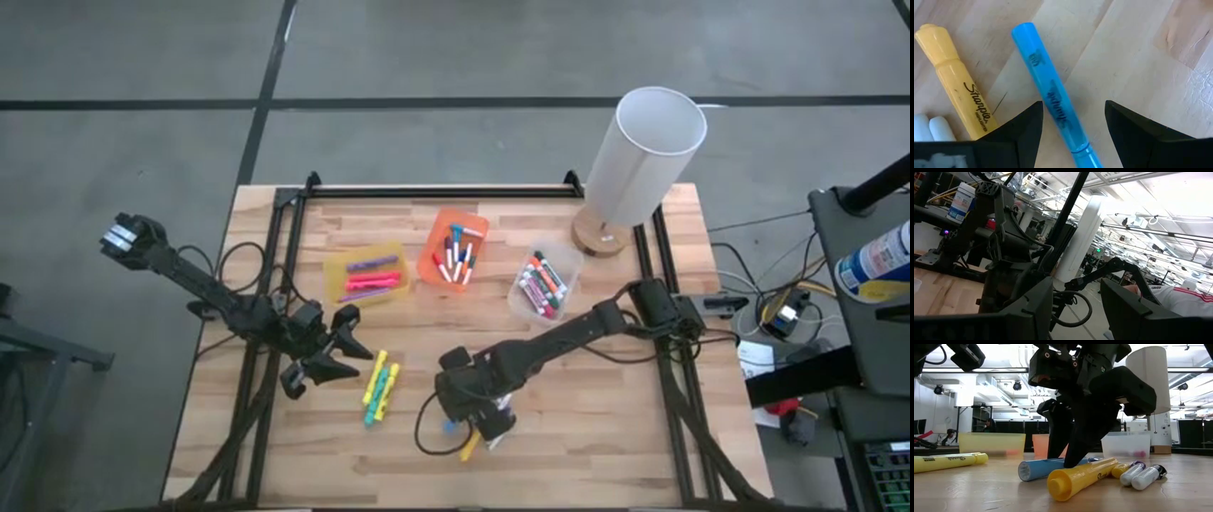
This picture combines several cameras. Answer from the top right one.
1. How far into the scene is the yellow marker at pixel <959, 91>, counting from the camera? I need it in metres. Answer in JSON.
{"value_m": 0.096}
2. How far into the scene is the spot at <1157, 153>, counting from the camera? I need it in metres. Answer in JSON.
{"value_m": 0.058}
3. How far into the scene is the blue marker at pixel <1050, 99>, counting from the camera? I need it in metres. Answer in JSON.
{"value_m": 0.103}
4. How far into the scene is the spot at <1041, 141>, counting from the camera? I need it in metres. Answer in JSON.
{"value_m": 0.116}
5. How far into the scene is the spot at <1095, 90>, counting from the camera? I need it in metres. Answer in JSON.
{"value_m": 0.119}
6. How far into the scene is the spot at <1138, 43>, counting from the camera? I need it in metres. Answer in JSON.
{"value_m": 0.122}
